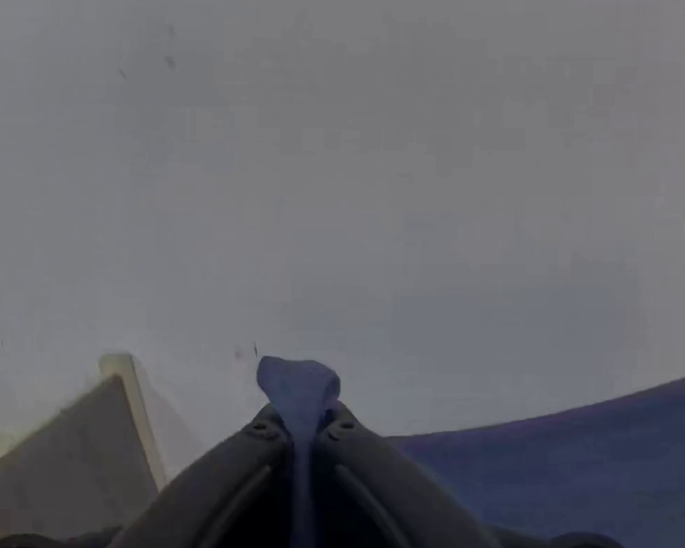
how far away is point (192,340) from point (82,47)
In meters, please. About 0.627 m.
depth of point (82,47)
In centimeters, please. About 58.3 cm.
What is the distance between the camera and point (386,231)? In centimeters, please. About 61.0 cm.
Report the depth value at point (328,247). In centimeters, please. About 62.7 cm.
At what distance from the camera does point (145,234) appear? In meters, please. About 0.658 m.
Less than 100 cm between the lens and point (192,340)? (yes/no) Yes.
